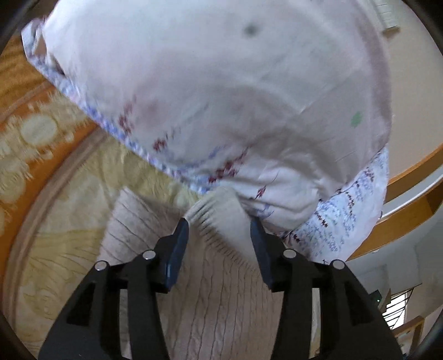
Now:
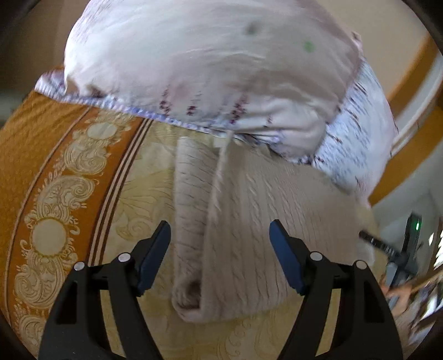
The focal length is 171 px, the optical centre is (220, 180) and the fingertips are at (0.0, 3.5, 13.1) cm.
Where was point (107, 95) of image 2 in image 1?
[66, 75]
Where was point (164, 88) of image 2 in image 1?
[128, 98]
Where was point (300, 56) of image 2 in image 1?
[342, 127]
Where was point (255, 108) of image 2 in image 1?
[248, 173]
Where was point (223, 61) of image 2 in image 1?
[239, 92]
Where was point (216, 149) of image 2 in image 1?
[177, 211]
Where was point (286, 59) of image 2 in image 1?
[325, 126]
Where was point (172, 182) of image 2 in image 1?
[96, 252]
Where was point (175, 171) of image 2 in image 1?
[106, 235]
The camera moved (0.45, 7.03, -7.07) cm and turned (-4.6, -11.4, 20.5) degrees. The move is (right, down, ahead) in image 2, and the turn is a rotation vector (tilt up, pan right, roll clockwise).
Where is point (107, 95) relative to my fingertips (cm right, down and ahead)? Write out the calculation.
Same point in image 1: (66, 75)
Lens distortion: too large to triangulate
Estimated depth: about 19.1 cm
Right of the camera: about -17.1 cm
Down from the camera: about -12.9 cm
Offset = (right, down, depth) - fingertips = (-17.1, -12.9, 19.1) - (0.0, 3.5, 13.1) = (-17.1, -16.4, 6.0) cm
Is that point where the fingertips would close? no
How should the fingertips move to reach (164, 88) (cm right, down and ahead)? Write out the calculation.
Same point in image 1: (128, 98)
Lens distortion: too large to triangulate
Estimated depth: about 18.1 cm
Right of the camera: about -6.9 cm
Down from the camera: about -11.5 cm
Offset = (right, down, depth) - fingertips = (-6.9, -11.5, 18.1) - (0.0, 3.5, 13.1) = (-6.9, -15.0, 5.0) cm
Is that point where the fingertips would close? no
